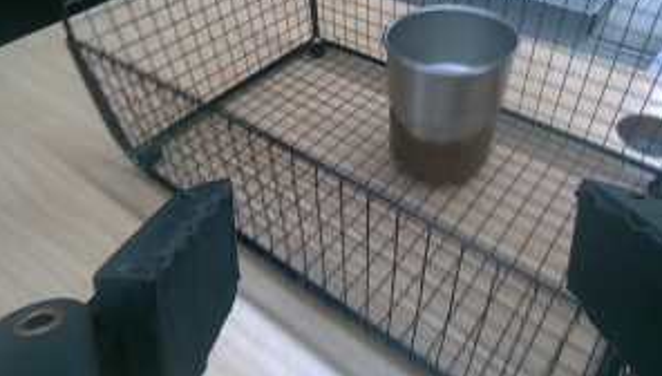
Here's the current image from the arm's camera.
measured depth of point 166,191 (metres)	0.334
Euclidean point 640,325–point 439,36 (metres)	0.274
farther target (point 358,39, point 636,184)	point 358,39
